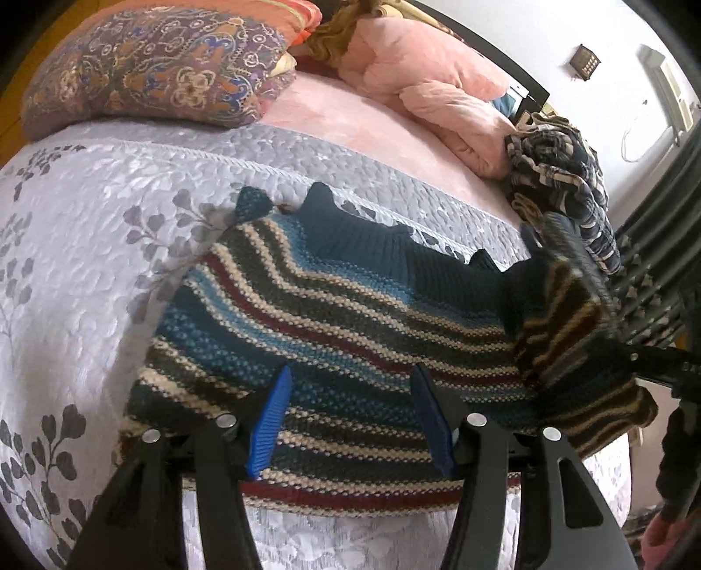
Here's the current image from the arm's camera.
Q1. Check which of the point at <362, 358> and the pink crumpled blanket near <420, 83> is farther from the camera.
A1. The pink crumpled blanket near <420, 83>.

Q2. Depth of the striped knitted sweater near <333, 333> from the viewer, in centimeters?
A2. Approx. 18.1 centimeters.

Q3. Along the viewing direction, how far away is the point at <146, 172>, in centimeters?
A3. Approx. 22.3 centimeters.

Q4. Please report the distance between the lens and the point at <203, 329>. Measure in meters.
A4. Approx. 0.137 meters.

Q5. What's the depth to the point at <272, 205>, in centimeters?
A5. Approx. 21.3 centimeters.

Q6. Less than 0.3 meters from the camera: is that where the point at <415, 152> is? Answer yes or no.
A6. No.

